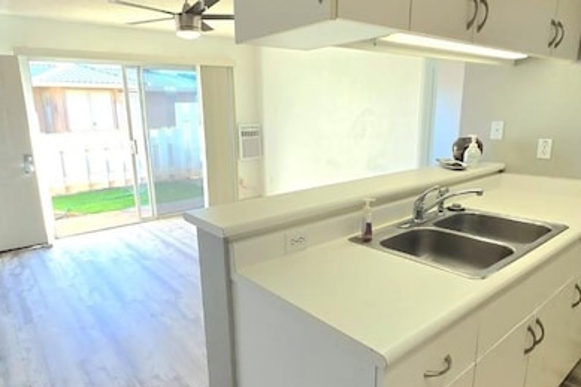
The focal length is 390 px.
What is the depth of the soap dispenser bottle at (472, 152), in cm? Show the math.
Edge pixels: (476, 134), (466, 167)
Physical span ≈ 20.6 cm
Span in the image = √((476 - 466)² + (167 - 134)²) = 34 px
Distance from the camera = focal length · physical span / span in the image = 390 · 20.6 / 34 = 236.3 cm
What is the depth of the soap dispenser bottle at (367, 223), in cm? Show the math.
Edge pixels: (369, 199), (366, 242)
Physical span ≈ 17.6 cm
Span in the image = √((369 - 366)² + (242 - 199)²) = 43 px
Distance from the camera = focal length · physical span / span in the image = 390 · 17.6 / 43 = 159.6 cm
